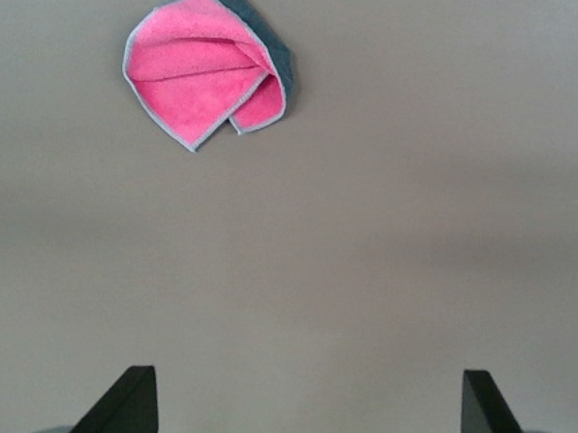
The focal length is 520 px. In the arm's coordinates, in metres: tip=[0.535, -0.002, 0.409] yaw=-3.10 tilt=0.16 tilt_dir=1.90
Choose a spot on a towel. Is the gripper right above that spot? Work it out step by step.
Towel: at (206, 63)
Going straight down, the gripper lands at: (317, 145)
Gap right in the picture ≈ -0.107 m
Gap up in the picture ≈ 0.087 m
Picture right, in the arm's axes = (cos(yaw), sin(yaw)) = (cos(-3.10), sin(-3.10)) = (-0.999, -0.042)
Picture up, in the arm's axes = (-sin(yaw), cos(yaw)) = (0.042, -0.999)
Move = gap right × picture right + gap up × picture up = -0.107 × (-0.999, -0.042) + 0.087 × (0.042, -0.999) = (0.111, -0.082) m
New position = tip + move = (0.535, -0.002) + (0.111, -0.082) = (0.646, -0.084) m
Distance to move = √(0.111² + (-0.082)²) = 0.138 m
Lined up (within 0.02 m)? 0.138 ≥ 0.02, so no
